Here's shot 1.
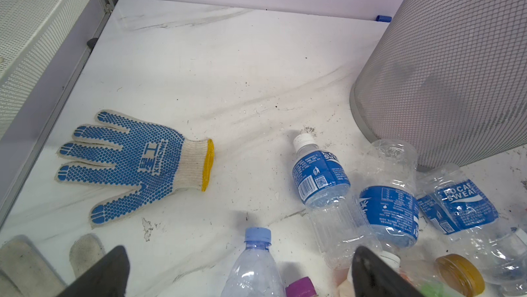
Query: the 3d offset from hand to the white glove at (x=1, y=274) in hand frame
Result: Left 26.8 centimetres, down 15.5 centimetres, forward 9.7 centimetres
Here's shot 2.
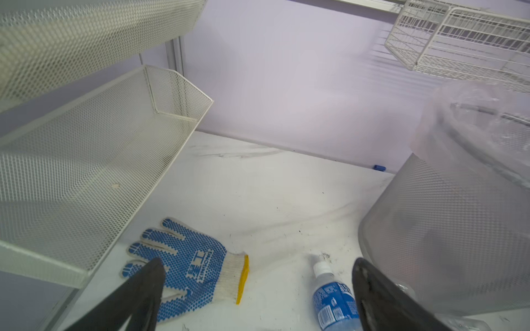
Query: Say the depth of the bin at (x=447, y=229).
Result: 25.7 centimetres
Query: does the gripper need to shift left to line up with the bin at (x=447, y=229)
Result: No
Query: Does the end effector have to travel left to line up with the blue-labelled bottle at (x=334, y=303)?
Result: No
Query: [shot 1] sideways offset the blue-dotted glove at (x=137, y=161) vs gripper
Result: Left 14.9 centimetres
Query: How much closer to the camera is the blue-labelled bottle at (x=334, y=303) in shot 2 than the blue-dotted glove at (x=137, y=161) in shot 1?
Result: 4.5 centimetres
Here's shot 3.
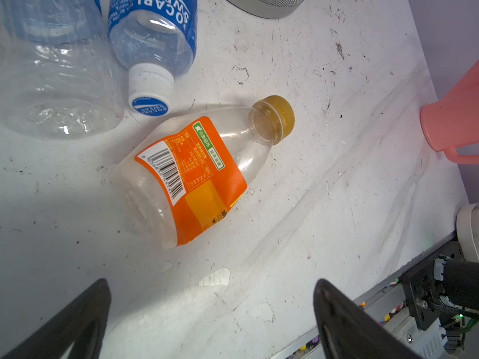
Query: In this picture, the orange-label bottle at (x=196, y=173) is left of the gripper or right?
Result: Left
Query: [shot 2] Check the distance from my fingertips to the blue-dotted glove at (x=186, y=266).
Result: 30.1 centimetres
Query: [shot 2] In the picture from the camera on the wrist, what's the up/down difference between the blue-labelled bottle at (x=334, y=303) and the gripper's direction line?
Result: Down 21.3 centimetres
